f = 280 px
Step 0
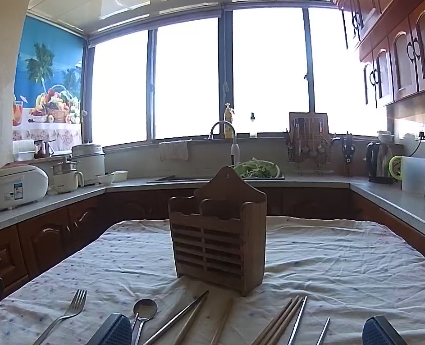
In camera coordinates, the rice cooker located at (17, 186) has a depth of 117 centimetres.
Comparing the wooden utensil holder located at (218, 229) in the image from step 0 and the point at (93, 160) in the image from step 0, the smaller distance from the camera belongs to the wooden utensil holder located at (218, 229) in the image from step 0.
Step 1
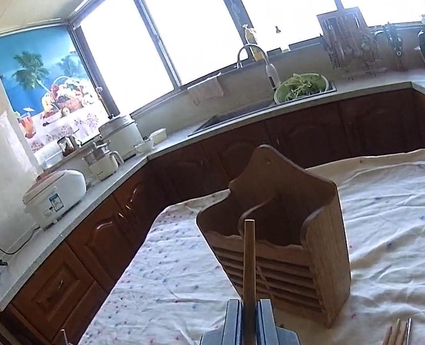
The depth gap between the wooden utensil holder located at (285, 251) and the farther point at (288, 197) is 5 centimetres.
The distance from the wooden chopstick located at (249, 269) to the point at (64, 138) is 197 centimetres.
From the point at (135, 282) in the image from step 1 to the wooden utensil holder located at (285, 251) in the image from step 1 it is 38 centimetres.
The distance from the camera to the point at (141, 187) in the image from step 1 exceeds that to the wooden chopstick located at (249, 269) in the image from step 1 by 137 centimetres.
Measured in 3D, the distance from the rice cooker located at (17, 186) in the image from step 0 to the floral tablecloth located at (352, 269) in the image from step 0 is 146 centimetres.
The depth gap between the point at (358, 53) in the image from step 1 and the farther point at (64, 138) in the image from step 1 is 48 centimetres.
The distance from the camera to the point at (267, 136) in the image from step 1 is 130 centimetres.
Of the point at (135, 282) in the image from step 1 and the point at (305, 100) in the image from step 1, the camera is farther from the point at (305, 100) in the image from step 1.
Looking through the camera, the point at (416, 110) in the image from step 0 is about 131 centimetres away.
